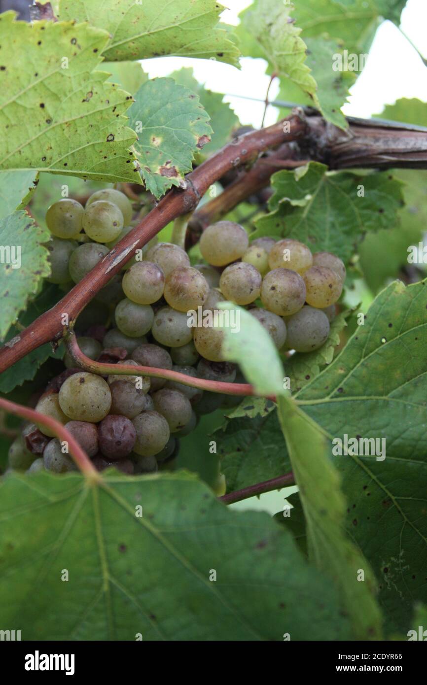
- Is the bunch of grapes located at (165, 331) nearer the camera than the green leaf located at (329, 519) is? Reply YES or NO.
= NO
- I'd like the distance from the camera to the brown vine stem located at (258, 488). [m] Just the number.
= 0.267
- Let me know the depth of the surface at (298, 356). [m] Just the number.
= 0.291
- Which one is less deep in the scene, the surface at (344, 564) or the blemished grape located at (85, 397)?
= surface at (344, 564)
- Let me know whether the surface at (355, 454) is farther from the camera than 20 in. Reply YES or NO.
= NO
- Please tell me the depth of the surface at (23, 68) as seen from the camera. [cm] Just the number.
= 24.2
